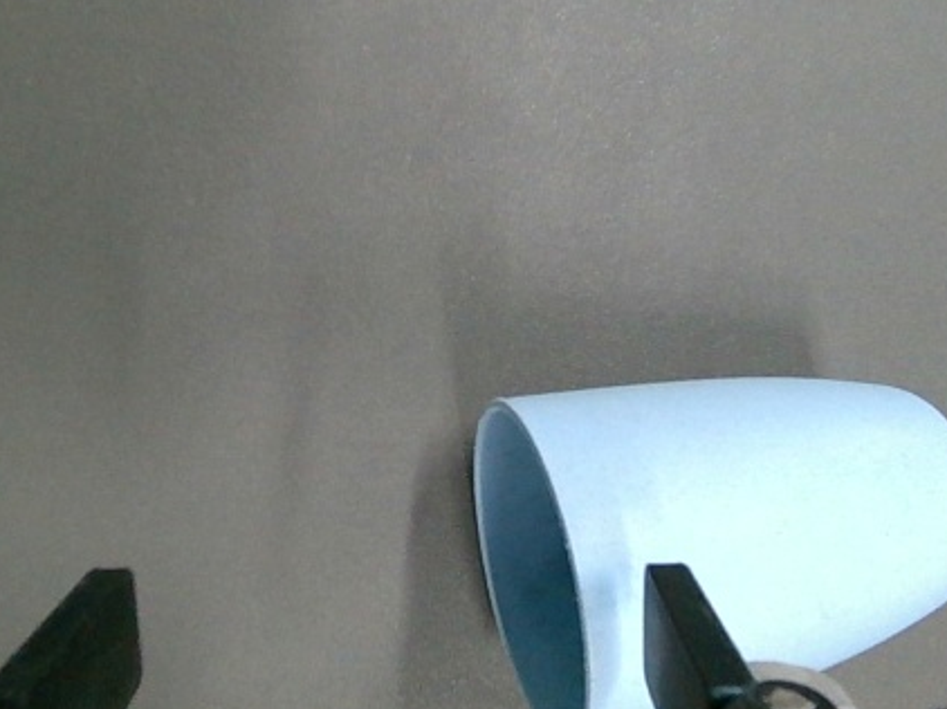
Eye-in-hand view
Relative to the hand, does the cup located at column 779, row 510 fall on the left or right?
Right

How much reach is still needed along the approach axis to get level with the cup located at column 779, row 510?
About 0.013 m

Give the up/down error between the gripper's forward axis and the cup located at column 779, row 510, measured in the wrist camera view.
0.017 m up

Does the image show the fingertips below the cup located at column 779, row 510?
Yes

